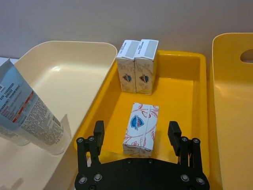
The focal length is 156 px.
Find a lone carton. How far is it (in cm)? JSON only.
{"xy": [141, 137], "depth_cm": 18.0}
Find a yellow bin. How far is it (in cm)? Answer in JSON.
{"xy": [177, 107], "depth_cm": 32.0}
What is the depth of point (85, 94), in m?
0.384
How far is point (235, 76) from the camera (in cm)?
31.9
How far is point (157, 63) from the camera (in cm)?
35.0
